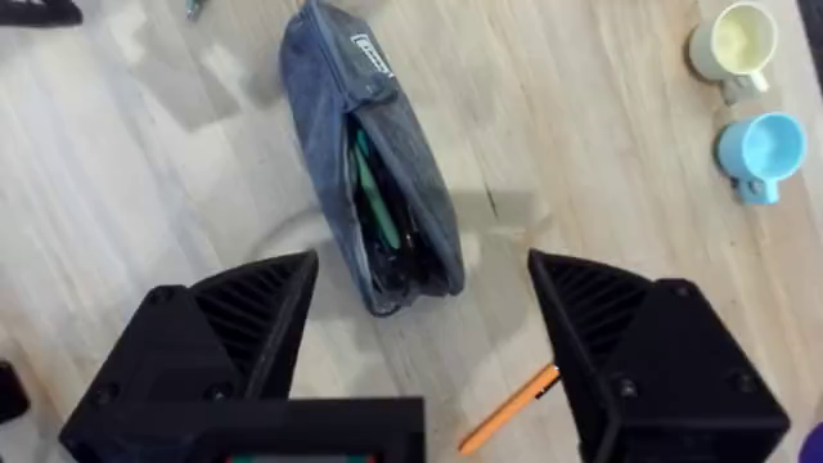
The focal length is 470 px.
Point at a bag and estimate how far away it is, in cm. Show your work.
Position in the image: (378, 201)
Edge pixels: (311, 177), (420, 131)
Span in the image = √((420 - 311)² + (177 - 131)²) = 118 px
Actual span ≈ 8.5 cm
Depth = focal length × actual span / span in the image = 470 × 8.5 / 118 = 33.9 cm
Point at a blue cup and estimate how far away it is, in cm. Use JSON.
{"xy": [761, 147], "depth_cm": 40.0}
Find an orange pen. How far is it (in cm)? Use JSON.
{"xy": [542, 383], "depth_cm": 41.1}
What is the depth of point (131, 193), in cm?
37.2
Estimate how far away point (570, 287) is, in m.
0.155
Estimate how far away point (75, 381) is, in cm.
38.1
